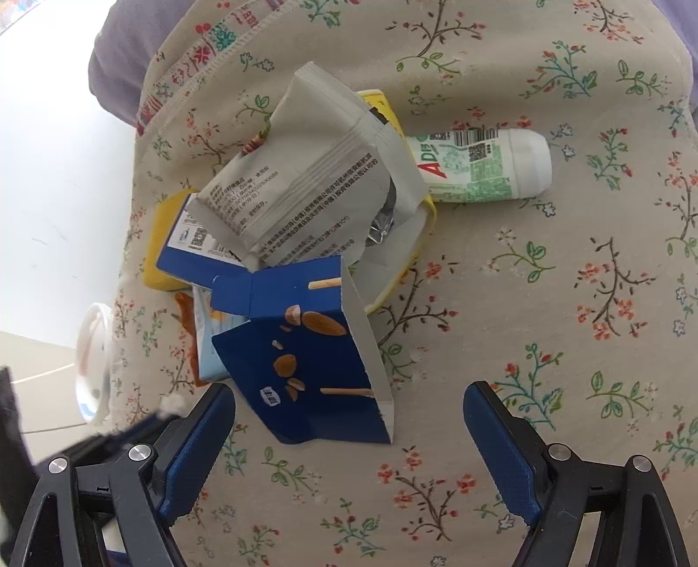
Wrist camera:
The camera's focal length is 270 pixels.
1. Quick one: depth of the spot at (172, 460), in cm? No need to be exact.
6 cm
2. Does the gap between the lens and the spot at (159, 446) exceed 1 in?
Yep
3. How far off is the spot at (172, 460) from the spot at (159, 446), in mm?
9 mm
